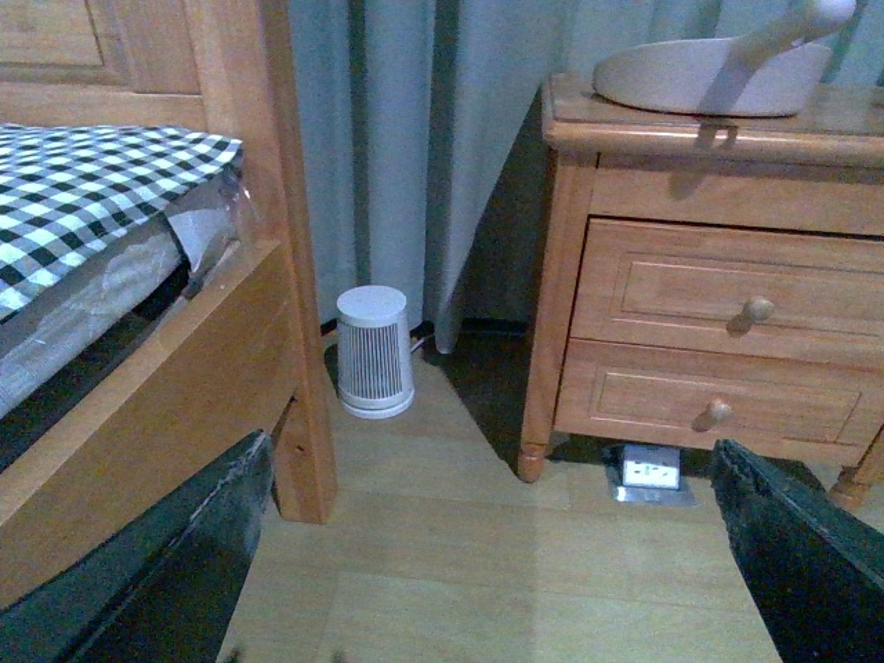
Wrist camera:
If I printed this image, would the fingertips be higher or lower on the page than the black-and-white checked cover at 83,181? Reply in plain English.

In the image, the fingertips appear lower than the black-and-white checked cover at 83,181.

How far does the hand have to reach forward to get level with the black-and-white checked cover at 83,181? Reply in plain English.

Ignoring sideways offset, the black-and-white checked cover at 83,181 is ahead of the fingertips along the approach axis by 0.247m.

